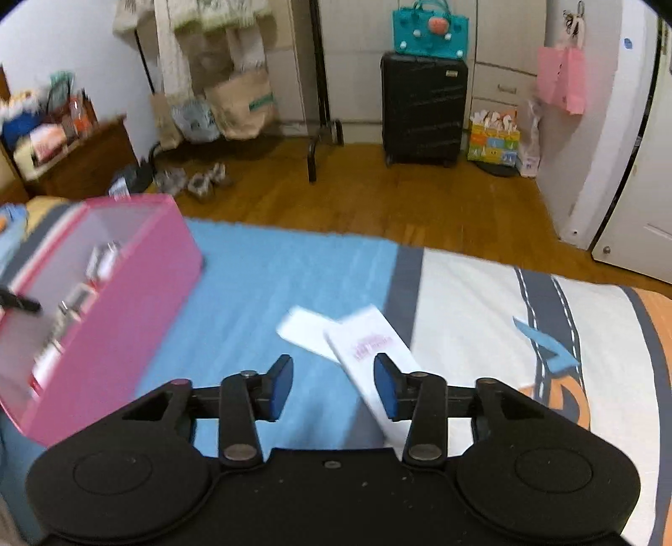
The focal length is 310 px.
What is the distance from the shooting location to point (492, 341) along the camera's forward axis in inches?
10.58

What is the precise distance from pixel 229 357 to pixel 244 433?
0.821 ft

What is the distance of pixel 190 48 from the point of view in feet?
3.57

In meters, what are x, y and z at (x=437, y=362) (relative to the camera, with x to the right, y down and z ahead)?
(0.095, 0.062, 0.266)

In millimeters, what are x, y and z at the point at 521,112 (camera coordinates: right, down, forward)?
(926, -882, 1130)

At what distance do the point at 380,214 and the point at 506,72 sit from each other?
999 millimetres

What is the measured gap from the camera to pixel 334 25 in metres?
1.02

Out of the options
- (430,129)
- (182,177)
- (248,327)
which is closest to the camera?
(248,327)

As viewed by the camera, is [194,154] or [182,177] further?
[194,154]

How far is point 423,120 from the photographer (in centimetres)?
116.4

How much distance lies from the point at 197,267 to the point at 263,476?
1.139 feet

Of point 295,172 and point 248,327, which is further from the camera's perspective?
point 295,172

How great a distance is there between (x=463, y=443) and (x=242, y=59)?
1664 millimetres

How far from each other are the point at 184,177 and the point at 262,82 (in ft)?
1.99

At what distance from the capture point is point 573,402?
0.21 meters

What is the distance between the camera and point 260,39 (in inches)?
44.89

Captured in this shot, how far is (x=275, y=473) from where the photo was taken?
0.170 ft

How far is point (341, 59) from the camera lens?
1160mm

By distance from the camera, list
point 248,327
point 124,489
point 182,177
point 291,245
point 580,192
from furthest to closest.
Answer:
1. point 182,177
2. point 580,192
3. point 291,245
4. point 248,327
5. point 124,489

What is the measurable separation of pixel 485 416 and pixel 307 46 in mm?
1809

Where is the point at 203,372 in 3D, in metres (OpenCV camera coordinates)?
(-0.127, 0.079, 0.288)

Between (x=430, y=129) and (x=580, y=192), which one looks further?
(x=430, y=129)

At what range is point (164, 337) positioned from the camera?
12.33 inches
